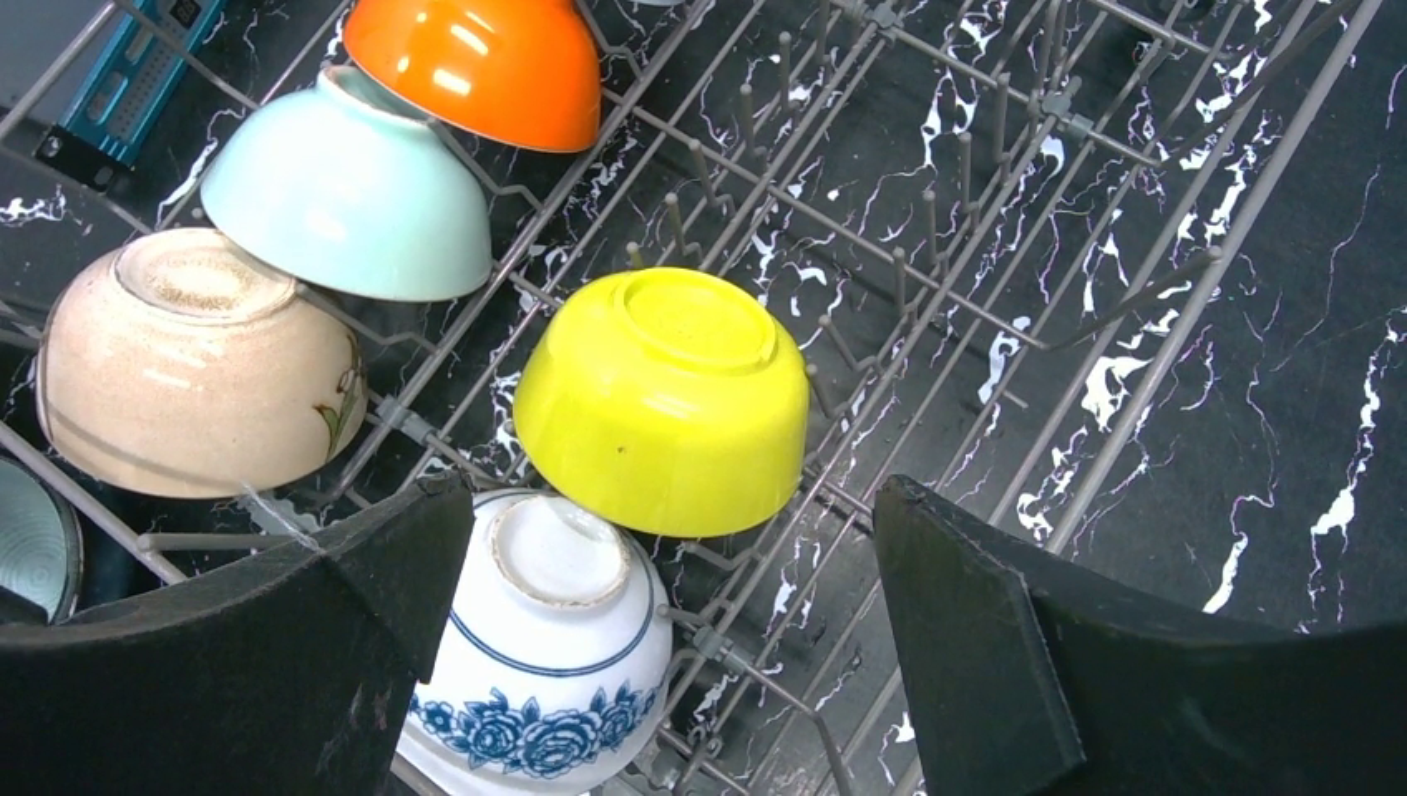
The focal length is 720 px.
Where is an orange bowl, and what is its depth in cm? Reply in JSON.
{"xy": [485, 62], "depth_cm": 29.2}
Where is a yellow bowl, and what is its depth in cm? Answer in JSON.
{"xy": [661, 397], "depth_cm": 22.7}
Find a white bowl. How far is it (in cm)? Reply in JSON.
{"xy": [540, 703], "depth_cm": 21.5}
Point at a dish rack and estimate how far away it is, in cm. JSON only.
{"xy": [974, 274], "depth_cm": 38.5}
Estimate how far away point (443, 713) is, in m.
0.211
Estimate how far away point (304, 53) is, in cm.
42.9
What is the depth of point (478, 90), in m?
0.292
